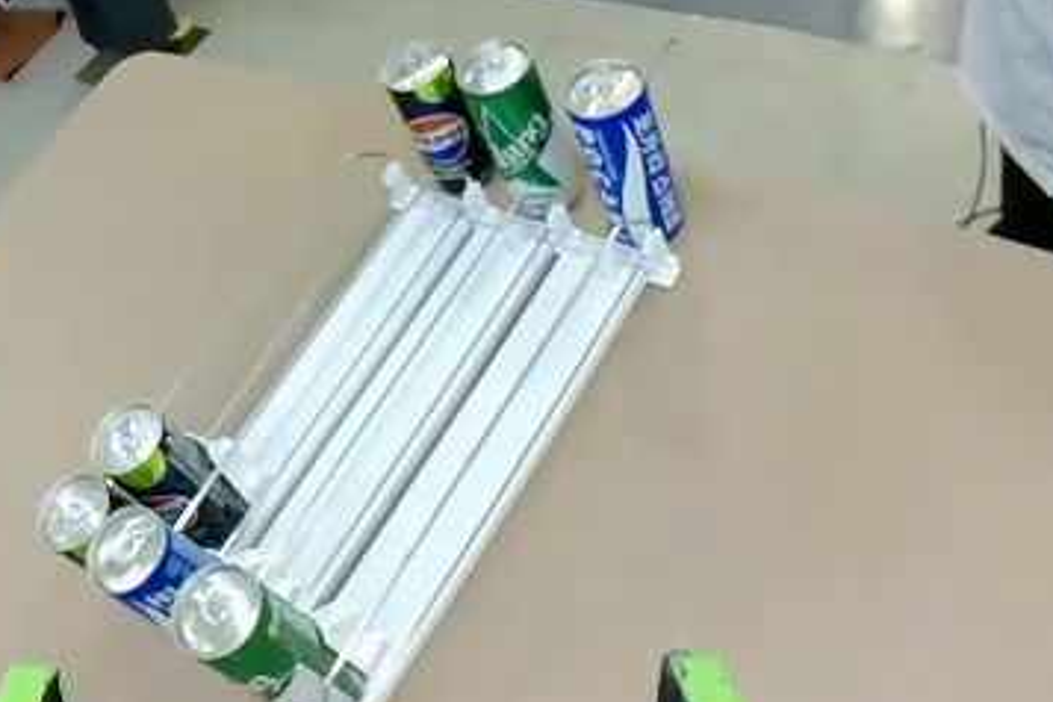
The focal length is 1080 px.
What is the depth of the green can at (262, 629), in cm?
55.7
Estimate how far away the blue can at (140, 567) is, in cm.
58.2
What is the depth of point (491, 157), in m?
0.803
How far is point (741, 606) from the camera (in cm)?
55.7
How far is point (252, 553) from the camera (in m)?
0.694
